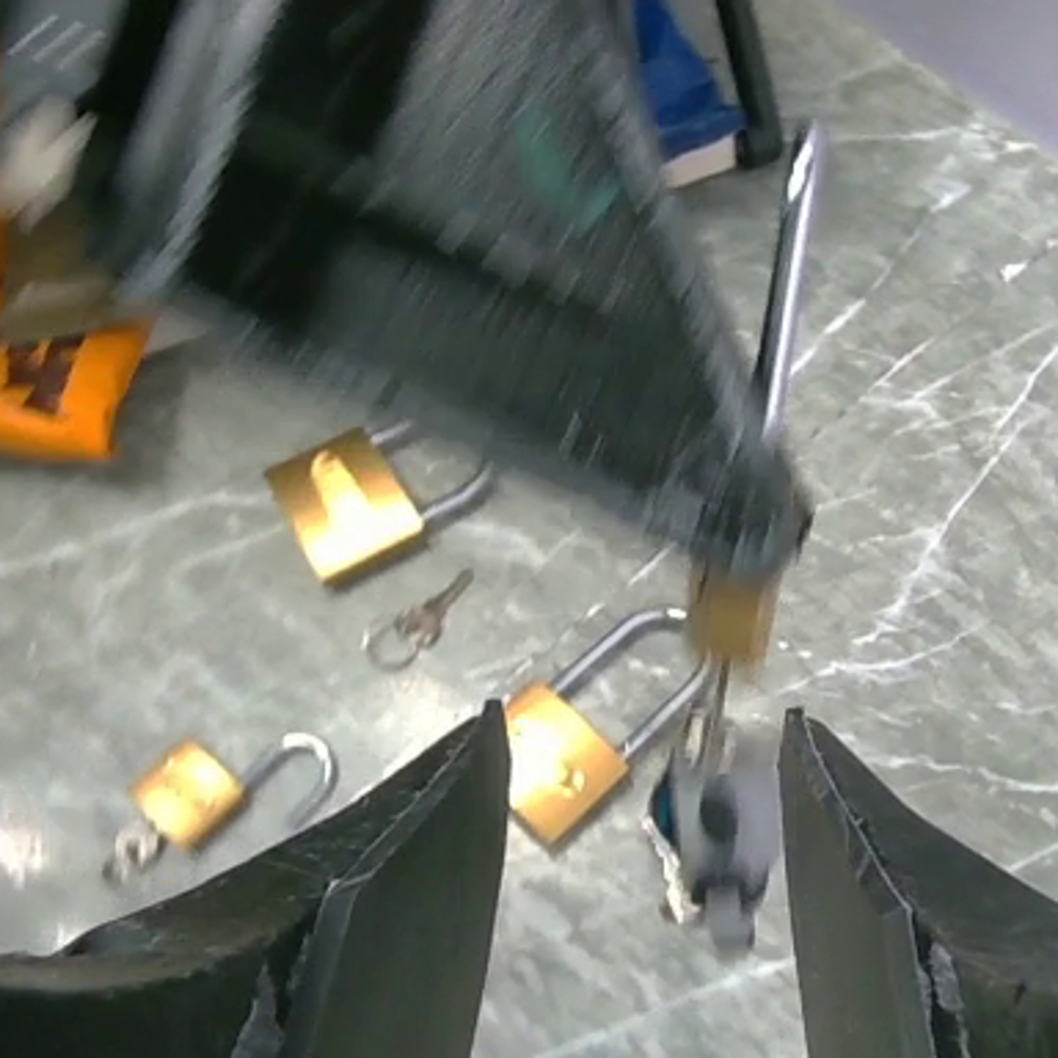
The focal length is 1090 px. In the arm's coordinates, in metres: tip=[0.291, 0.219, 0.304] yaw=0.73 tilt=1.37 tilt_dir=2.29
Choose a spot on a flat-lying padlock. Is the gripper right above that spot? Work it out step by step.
Flat-lying padlock: at (191, 794)
Where the gripper would land: (638, 1025)
Gap right in the image ~ -0.180 m
Gap up in the image ~ 0.083 m
Image right, in the arm's axes = (cos(yaw), sin(yaw)) = (cos(0.73), sin(0.73)) = (0.745, 0.667)
Image up, in the arm's axes = (-sin(yaw), cos(yaw)) = (-0.667, 0.745)
Move = gap right * image right + gap up * image up = -0.180 * (0.745, 0.667) + 0.083 * (-0.667, 0.745) = (-0.189, -0.058) m
Target = tip + move = (0.291, 0.219) + (-0.189, -0.058) = (0.102, 0.161) m
Distance to move = sqrt((-0.189)**2 + (-0.058)**2) = 0.198 m
Lined up (within 0.02 m)? 0.198 >= 0.02, so no
